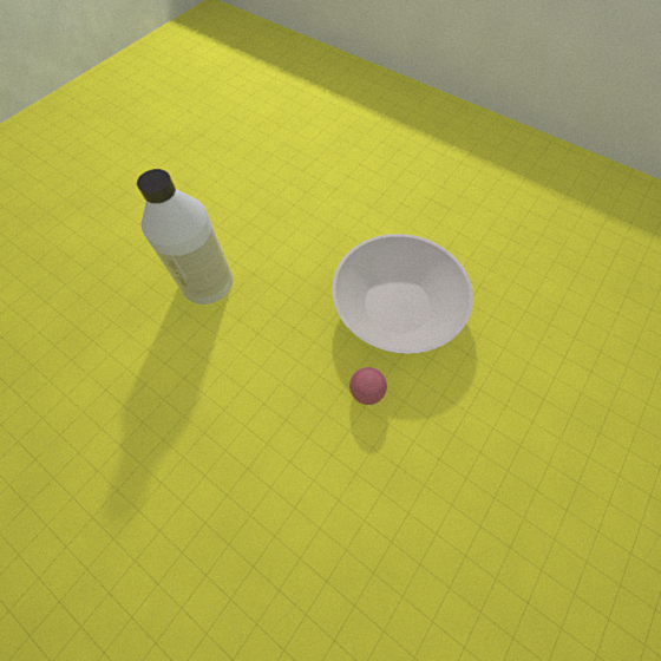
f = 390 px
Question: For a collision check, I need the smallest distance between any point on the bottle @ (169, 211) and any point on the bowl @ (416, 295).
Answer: Approx. 13 cm.

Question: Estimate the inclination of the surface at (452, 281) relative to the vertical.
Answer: Approx. 44 degrees.

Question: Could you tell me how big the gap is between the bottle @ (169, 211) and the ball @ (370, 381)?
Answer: Approx. 19 cm.

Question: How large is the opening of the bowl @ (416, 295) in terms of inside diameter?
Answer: Approx. 15 cm.

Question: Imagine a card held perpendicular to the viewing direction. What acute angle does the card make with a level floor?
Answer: Approx. 26 degrees.

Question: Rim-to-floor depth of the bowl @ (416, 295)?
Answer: Approx. 4 cm.

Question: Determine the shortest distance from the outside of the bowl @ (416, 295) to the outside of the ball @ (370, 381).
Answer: Approx. 2 cm.

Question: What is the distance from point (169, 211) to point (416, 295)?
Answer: Approx. 29 cm.

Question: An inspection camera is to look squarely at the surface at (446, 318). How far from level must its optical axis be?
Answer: Approx. 47 degrees.

